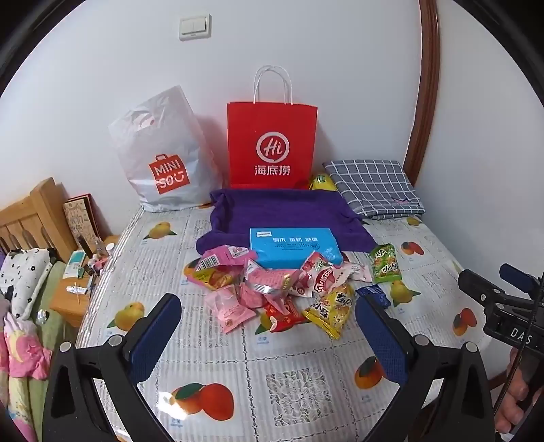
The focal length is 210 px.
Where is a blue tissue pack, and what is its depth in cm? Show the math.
Position in the image: (278, 247)
Edge pixels: (251, 249), (338, 247)
Size in the image = √((338 − 251)² + (249 − 247)²) = 87 px
Real size ≈ 14.8 cm
Depth = focal length × real size ÷ size in the image = 210 × 14.8 ÷ 87 = 35.7 cm
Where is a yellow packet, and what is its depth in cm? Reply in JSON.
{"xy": [329, 313], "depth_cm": 27.4}
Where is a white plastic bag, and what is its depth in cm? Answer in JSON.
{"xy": [165, 155], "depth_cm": 42.6}
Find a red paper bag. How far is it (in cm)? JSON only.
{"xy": [271, 137], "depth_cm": 48.0}
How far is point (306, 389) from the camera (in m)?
0.211
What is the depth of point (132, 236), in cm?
43.5
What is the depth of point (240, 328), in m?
0.281
